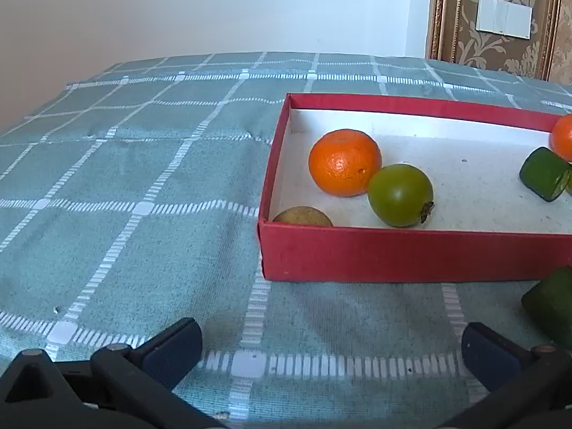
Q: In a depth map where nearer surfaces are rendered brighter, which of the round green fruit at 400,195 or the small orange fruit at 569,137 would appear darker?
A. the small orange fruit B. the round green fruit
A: A
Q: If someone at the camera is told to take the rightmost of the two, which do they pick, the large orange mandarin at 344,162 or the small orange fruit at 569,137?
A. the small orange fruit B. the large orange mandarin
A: A
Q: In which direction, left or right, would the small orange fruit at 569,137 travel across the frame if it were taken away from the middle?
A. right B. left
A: A
